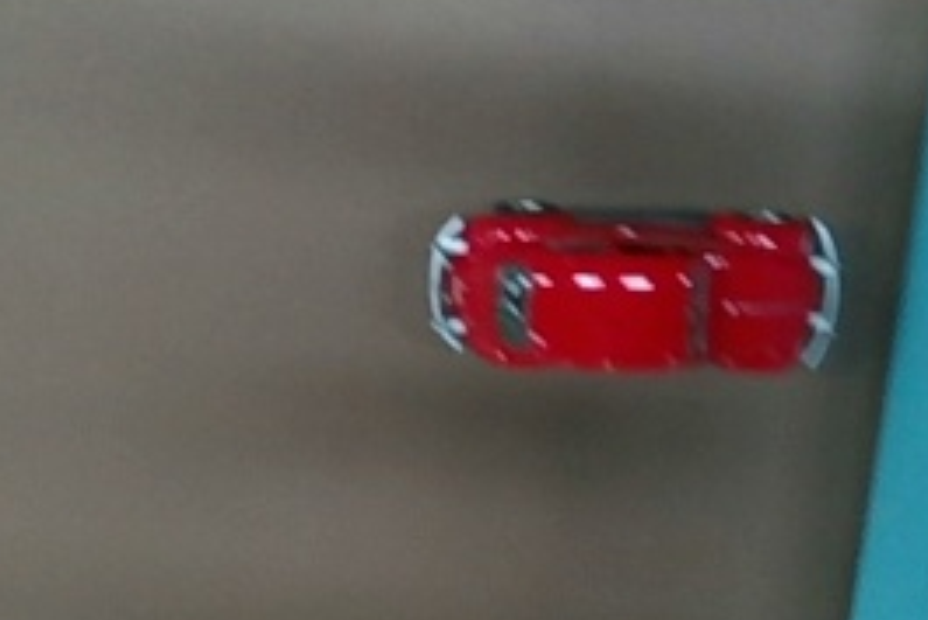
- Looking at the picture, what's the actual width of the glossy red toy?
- The glossy red toy measures 4.4 centimeters across.
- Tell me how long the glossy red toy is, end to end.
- Along its longest axis, the glossy red toy measures 11.7 centimeters.
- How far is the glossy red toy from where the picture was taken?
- The image puts the glossy red toy at a depth of 37.0 centimeters.
